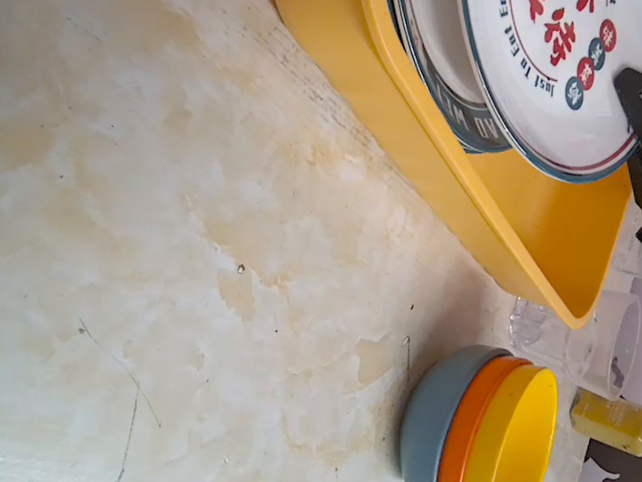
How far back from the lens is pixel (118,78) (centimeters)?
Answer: 19.5 centimeters
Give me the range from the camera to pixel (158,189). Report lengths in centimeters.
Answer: 21.2 centimeters
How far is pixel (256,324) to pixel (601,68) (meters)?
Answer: 0.248 meters
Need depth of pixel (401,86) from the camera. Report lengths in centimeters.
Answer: 18.8 centimeters
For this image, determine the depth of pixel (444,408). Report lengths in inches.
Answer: 12.7 inches
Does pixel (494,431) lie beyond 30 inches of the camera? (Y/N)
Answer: N
